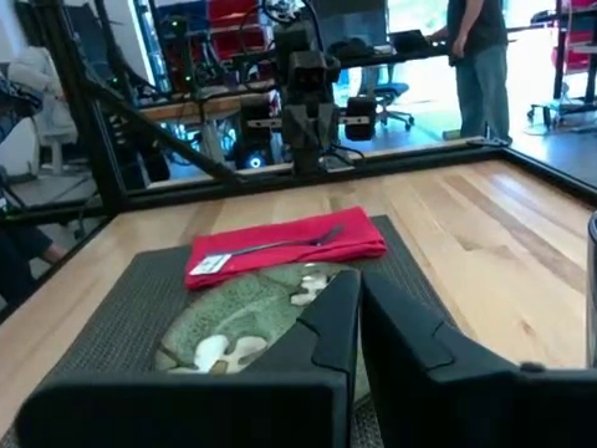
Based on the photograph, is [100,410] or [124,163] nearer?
[100,410]

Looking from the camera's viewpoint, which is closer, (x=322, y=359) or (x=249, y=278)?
(x=322, y=359)

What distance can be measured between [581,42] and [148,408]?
16.538 ft

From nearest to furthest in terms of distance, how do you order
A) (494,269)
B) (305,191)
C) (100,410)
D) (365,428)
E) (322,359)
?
1. (100,410)
2. (322,359)
3. (365,428)
4. (494,269)
5. (305,191)

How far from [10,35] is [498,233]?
14.666ft

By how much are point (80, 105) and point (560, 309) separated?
77.1 centimetres

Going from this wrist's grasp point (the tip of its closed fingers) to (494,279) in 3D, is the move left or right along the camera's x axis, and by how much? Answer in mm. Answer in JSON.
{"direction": "right", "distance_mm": 181}

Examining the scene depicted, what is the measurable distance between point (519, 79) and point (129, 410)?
216.65 inches

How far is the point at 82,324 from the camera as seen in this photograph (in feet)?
1.478

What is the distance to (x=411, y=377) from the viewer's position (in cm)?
6.1

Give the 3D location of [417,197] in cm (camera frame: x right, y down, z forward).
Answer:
(19.1, -4.3, 63.3)

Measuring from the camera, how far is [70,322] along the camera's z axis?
0.457 metres

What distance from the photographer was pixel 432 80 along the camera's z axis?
395.5cm

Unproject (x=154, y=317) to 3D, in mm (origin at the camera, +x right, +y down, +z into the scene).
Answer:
(-150, 99, 437)

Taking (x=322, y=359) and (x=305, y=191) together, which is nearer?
(x=322, y=359)

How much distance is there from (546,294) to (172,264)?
0.443 metres

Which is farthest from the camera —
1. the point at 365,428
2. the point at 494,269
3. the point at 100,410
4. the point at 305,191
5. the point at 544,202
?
the point at 305,191

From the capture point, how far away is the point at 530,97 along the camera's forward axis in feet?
14.786

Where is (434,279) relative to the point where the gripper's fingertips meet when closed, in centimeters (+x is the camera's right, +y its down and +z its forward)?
(12.4, 3.9, 30.7)

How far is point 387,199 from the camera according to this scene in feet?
2.107

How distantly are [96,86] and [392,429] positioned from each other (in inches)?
31.22

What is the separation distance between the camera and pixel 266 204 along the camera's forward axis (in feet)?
2.352

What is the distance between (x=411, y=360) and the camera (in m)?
0.061

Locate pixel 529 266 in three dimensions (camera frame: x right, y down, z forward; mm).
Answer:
(244, 45, 407)

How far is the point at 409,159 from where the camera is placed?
2.568ft

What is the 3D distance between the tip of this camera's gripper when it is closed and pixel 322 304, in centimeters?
2.9

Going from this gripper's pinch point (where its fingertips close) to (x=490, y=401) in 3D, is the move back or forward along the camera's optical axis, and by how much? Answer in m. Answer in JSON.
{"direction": "back", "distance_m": 0.071}
